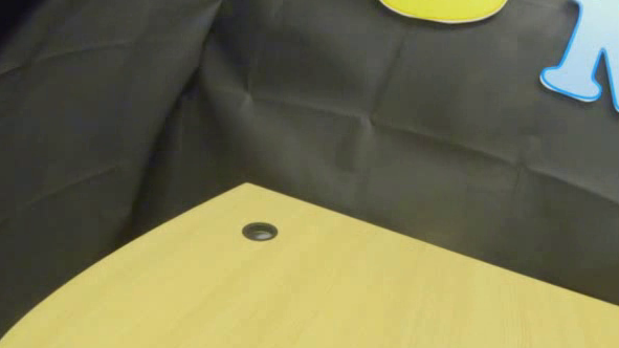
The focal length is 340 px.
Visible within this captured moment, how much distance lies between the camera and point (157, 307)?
14.05 inches

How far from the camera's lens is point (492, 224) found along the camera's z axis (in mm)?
637

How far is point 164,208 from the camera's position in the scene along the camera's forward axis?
1.08 metres

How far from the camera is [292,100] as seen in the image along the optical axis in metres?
0.85

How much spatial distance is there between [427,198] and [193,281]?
0.52 metres

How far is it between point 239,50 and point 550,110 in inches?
32.04

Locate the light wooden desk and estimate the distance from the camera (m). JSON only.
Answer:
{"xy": [203, 326], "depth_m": 0.335}

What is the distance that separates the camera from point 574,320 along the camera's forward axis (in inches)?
14.02

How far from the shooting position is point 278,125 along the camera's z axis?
872 millimetres

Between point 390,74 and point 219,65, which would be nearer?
point 390,74

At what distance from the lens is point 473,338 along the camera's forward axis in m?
0.33

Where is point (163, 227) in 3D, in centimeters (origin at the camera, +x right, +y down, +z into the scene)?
(-26.0, 8.4, 54.3)

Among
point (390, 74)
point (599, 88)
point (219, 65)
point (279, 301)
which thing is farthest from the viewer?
point (219, 65)

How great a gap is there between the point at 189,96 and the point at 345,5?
0.54 metres

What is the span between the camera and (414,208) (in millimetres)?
721

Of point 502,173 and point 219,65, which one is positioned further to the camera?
point 219,65

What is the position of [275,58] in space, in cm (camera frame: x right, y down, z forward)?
(-11.3, -34.9, 85.5)

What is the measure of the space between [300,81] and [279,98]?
72 millimetres
